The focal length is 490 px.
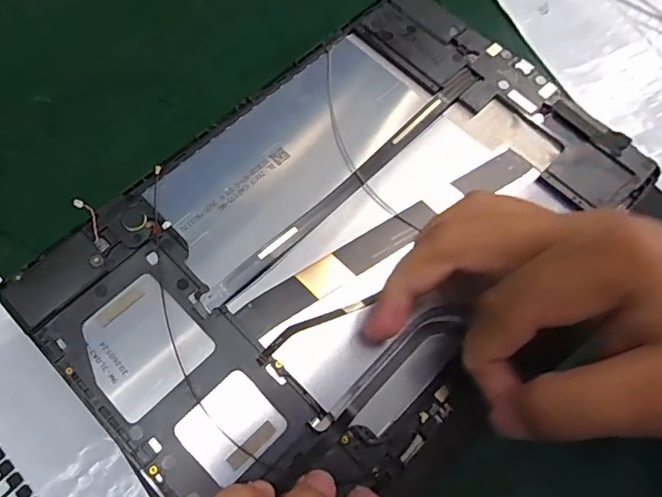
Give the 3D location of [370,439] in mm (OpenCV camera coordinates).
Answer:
(13, 67, 175)

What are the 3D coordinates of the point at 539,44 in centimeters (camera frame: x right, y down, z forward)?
(12.5, -12.5, 33.7)

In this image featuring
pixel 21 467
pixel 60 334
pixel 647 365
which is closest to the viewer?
pixel 647 365

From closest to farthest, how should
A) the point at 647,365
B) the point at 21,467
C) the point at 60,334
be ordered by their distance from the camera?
the point at 647,365 → the point at 60,334 → the point at 21,467

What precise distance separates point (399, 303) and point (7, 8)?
869 mm

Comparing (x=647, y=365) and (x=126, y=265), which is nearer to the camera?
(x=647, y=365)

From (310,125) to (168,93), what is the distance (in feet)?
2.512

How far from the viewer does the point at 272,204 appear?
205 mm

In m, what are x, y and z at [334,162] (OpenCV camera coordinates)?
(0.000, -0.037, 0.220)

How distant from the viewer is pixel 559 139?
24.0 centimetres

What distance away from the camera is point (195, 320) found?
0.591ft

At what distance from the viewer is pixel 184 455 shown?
0.533 ft

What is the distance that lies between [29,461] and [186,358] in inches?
3.75

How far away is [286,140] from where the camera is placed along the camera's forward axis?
0.722 feet

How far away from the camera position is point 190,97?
903 millimetres

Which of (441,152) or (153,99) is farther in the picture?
(153,99)

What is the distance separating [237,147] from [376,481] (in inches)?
5.64

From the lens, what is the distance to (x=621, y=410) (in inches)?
5.48

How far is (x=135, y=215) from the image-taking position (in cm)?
18.9

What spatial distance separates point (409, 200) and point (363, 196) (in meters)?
0.019

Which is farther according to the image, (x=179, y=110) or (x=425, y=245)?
(x=179, y=110)

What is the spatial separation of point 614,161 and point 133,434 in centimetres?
23.0

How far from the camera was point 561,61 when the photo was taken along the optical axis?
33.6 centimetres
